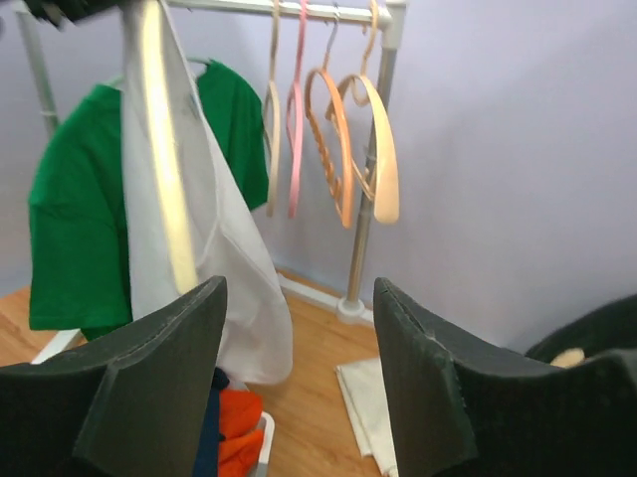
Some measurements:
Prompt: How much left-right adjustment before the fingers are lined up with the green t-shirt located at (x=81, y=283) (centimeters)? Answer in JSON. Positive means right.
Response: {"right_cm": -27.0}

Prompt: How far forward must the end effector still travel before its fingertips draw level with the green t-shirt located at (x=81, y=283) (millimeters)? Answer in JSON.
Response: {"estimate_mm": 169}

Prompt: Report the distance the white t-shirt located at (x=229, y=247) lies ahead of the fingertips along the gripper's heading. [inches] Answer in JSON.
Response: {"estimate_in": 5.4}

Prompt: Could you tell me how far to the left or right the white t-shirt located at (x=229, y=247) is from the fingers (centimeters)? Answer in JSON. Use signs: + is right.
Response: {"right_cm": -7.1}

